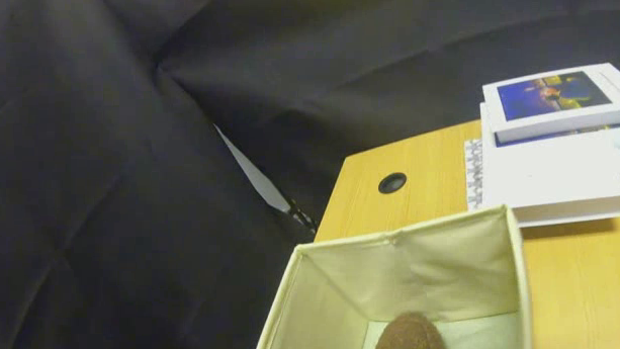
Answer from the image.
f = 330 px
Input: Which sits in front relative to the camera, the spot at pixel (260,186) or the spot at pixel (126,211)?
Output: The spot at pixel (126,211)
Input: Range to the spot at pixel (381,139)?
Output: 30 inches
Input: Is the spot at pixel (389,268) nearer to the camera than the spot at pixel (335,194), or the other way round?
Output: The spot at pixel (389,268)
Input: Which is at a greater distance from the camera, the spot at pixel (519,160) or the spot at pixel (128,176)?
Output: The spot at pixel (128,176)
